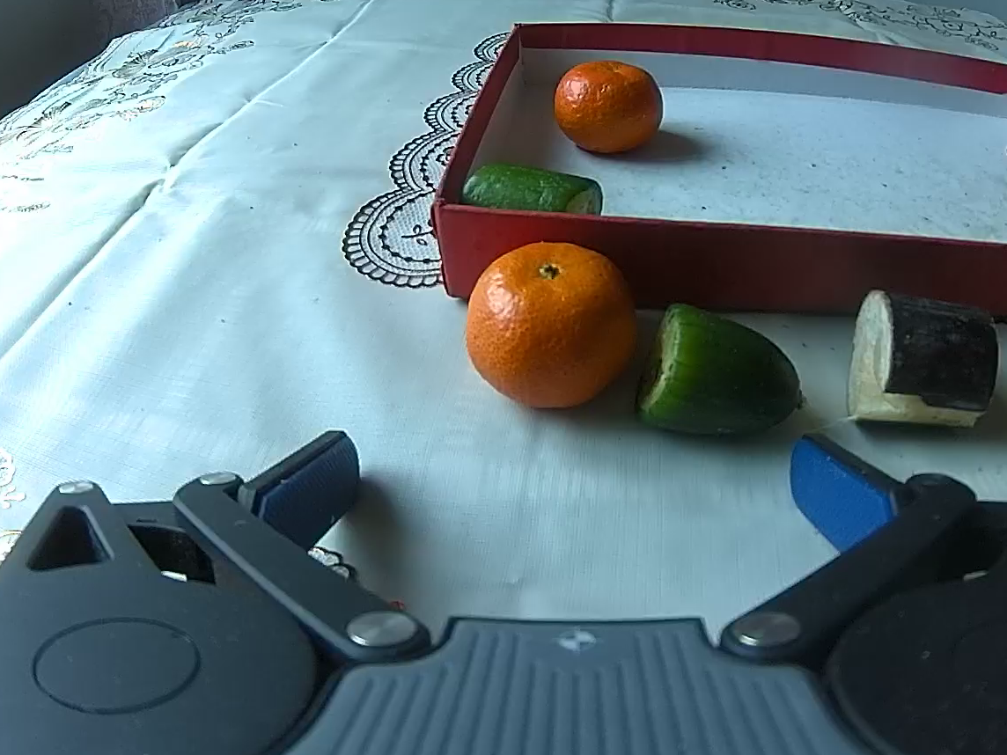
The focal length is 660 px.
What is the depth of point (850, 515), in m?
0.108
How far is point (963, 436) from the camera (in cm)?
15.5
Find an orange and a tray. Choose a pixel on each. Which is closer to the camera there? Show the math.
Orange: at (552, 329), depth ≈ 14.9 cm
Tray: at (806, 174), depth ≈ 25.9 cm
Depths: 14.9 < 25.9
Closer to the camera: orange
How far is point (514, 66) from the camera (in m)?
0.307
